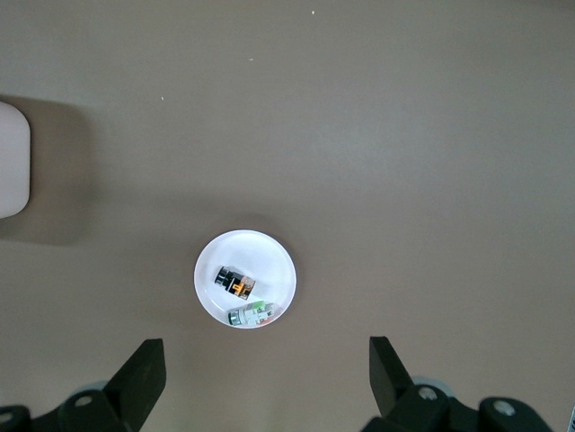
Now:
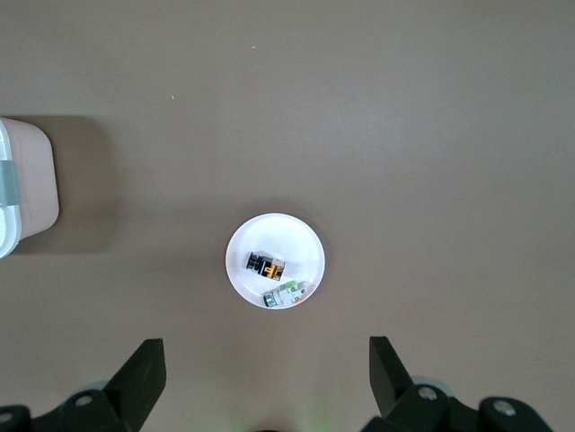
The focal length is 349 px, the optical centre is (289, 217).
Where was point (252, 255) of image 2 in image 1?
[222, 269]
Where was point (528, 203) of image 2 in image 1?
[508, 254]
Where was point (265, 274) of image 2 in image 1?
[233, 291]
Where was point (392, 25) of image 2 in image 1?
[393, 57]
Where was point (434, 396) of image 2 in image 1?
on the gripper
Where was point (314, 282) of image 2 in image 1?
[283, 305]
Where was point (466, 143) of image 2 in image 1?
[454, 185]
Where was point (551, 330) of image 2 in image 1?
[516, 385]
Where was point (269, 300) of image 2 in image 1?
[233, 318]
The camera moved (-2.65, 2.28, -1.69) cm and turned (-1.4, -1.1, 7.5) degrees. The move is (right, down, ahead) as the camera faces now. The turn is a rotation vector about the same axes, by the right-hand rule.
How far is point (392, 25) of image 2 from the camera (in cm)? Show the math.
Same point in image 1: (393, 57)
Lens distortion: small
With the camera's turn undone = (393, 57) rotated by (1.4, 1.1, -7.5) degrees = (379, 33)
Shift in x = 379 - 392 = -13 px
Pixels from centre = 379 - 289 = 90 px
Depth = (focal length * move right - pixels from centre * move ahead) / shift = (349 * (-2.65) - 90 * (-1.69)) / (-13) = (-924.85 - (-152.1)) / (-13) = -772.75 / (-13) = 59.4 cm
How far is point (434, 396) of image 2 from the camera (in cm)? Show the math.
Same point in image 1: it moves with the camera, so can't triangulate
Depth ≈ 10.1 cm
